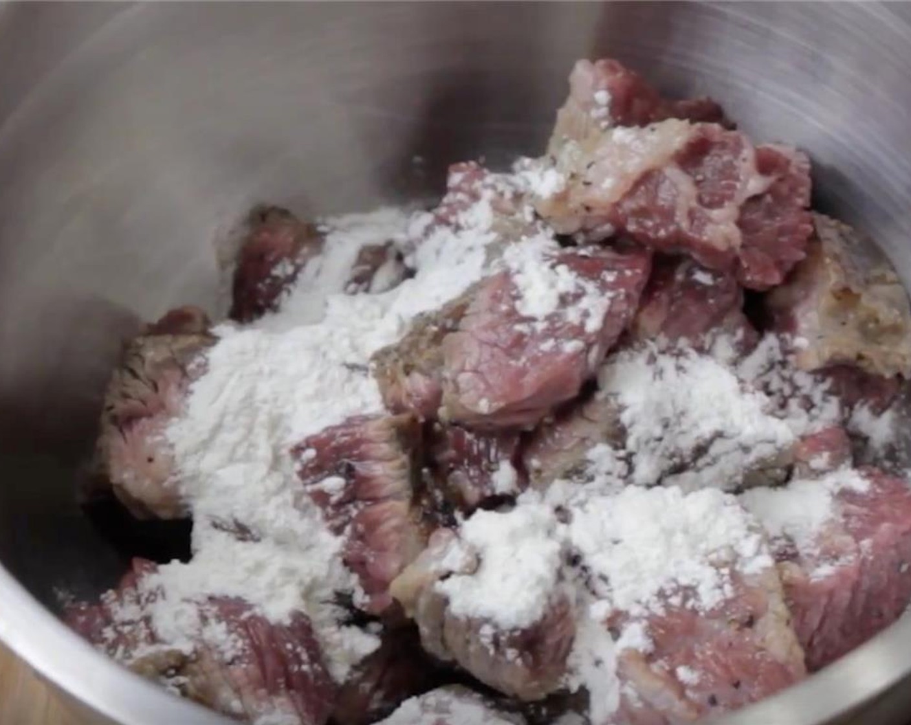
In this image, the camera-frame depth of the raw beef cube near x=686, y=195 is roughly 0.33 metres.
